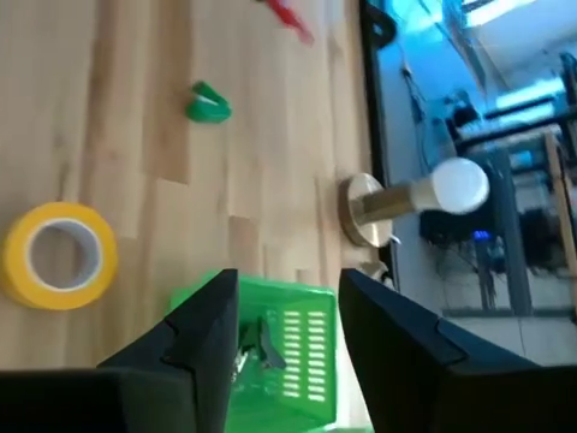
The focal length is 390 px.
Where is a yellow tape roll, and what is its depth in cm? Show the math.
Pixel: (70, 217)
Edges: (4, 250), (117, 262)
Apparent size = √((117 - 4)² + (262 - 250)²) = 114 px
Physical size ≈ 6.2 cm
Depth = focal length × physical size / apparent size = 390 × 6.2 / 114 = 21.2 cm
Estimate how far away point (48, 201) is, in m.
0.244
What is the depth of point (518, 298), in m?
2.786
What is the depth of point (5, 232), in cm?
22.4
